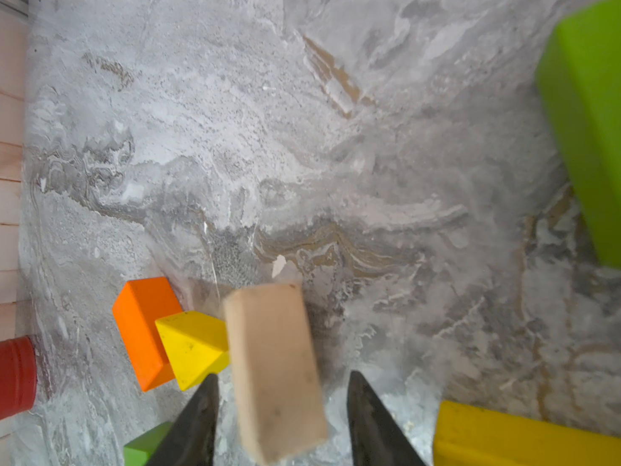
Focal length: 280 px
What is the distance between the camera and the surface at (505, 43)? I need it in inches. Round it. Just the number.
4
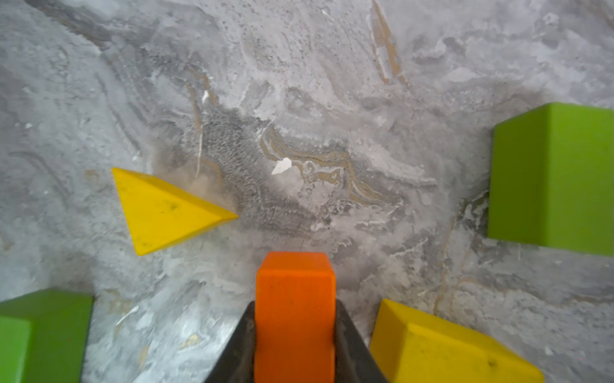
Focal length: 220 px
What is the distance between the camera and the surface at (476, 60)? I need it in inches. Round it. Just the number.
5
